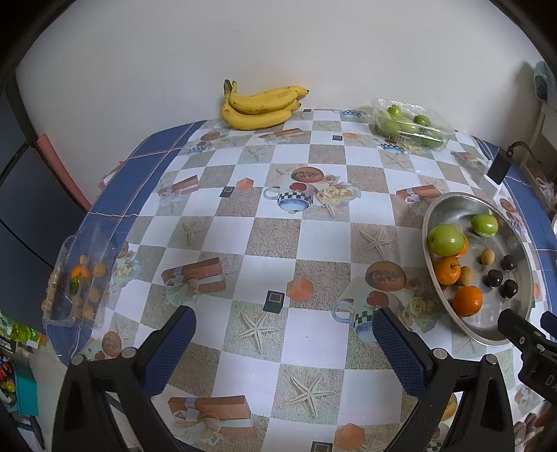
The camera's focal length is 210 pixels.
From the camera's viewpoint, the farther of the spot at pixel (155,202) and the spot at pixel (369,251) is the spot at pixel (155,202).
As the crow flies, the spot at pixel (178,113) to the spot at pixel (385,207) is 64 cm.
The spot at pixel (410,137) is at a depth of 35 cm.
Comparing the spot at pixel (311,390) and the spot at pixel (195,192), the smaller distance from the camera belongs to the spot at pixel (311,390).
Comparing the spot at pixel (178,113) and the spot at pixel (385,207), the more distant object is the spot at pixel (178,113).
